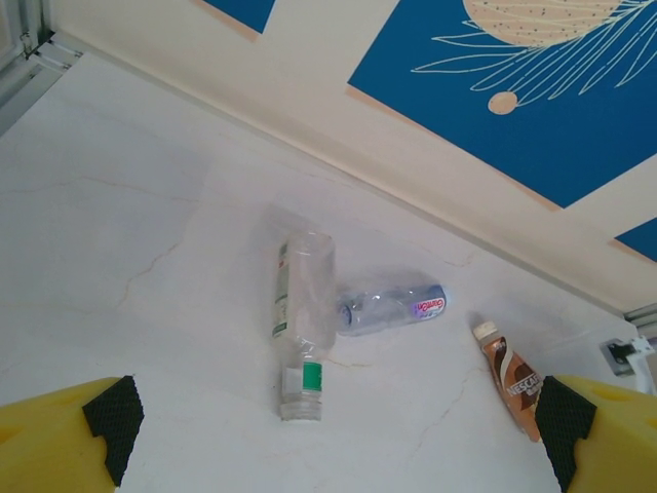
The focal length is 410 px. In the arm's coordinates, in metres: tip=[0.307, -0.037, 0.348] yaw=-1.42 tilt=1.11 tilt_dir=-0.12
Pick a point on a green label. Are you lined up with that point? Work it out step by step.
Green label: pixel (311, 369)
Going straight down, the gripper lands at: (147, 484)
Offset right in the picture ≈ 0.127 m
Offset up in the picture ≈ 0.102 m
Picture right, in the arm's axes = (cos(yaw), sin(yaw)) = (cos(-1.42), sin(-1.42)) = (0.150, -0.989)
Picture up, in the arm's axes = (-sin(yaw), cos(yaw)) = (0.989, 0.150)
Move = offset right × picture right + offset up × picture up = 0.127 × (0.150, -0.989) + 0.102 × (0.989, 0.150) = (0.120, -0.110) m
Target = tip + move = (0.307, -0.037) + (0.120, -0.110) = (0.427, -0.147) m
Length of the move = √(0.120² + (-0.110)²) = 0.163 m
Lined up (within 0.02 m)? 0.163 ≥ 0.02, so no
